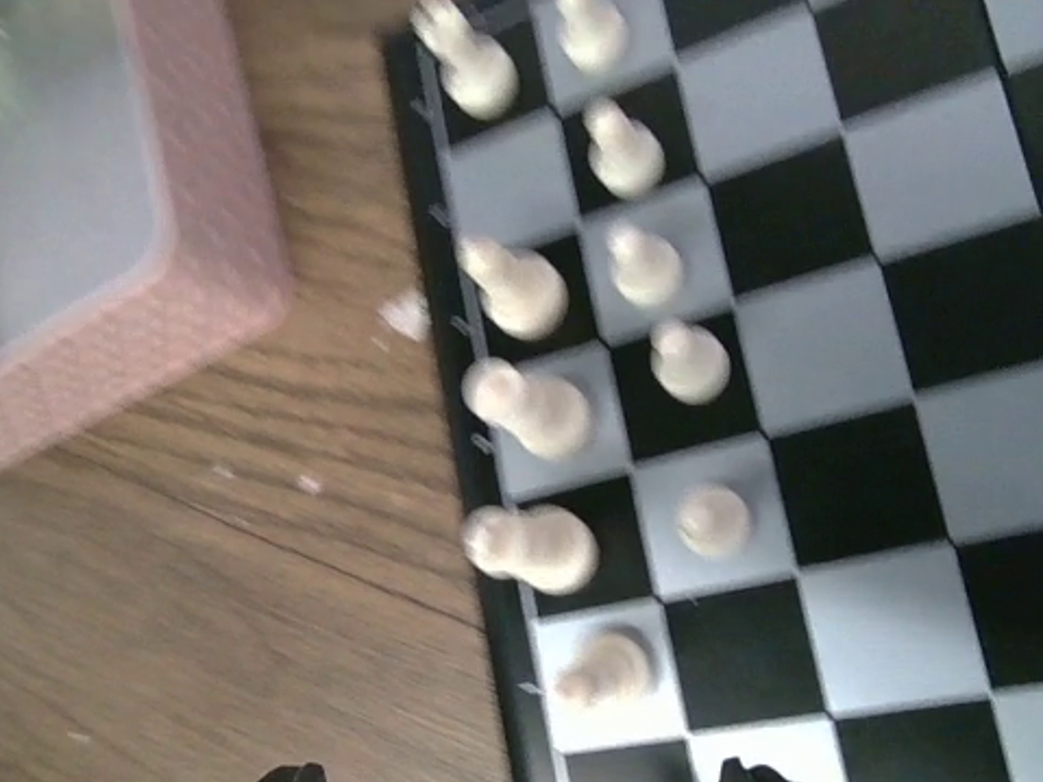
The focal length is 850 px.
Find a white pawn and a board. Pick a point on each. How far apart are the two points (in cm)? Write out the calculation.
White pawn: pixel (626, 151), depth ~ 19.6 cm
Board: pixel (930, 203), depth ~ 18.1 cm
Gap across the image ~ 6.6 cm
Depth gap = 19.6 - 18.1 = 1.5 cm
Distance = sqrt(gap across the image**2 + depth gap**2) = sqrt(6.6**2 + 1.5**2) = 6.8 cm
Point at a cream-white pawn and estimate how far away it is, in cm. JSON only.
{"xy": [480, 72], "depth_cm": 21.6}
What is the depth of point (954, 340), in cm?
17.8
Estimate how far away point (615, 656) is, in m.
0.19
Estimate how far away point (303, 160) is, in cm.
26.8
